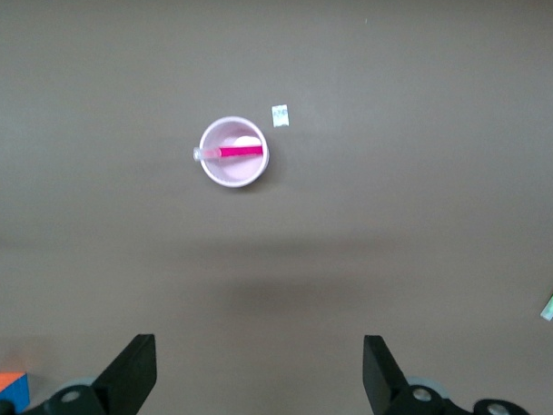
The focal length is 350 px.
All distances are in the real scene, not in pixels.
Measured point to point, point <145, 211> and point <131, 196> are 32 millimeters apart.
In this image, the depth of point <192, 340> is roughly 599 millimeters.
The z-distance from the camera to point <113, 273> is 587 millimeters.
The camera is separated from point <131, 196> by 567 millimeters.
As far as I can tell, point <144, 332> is 601 millimeters from the camera.
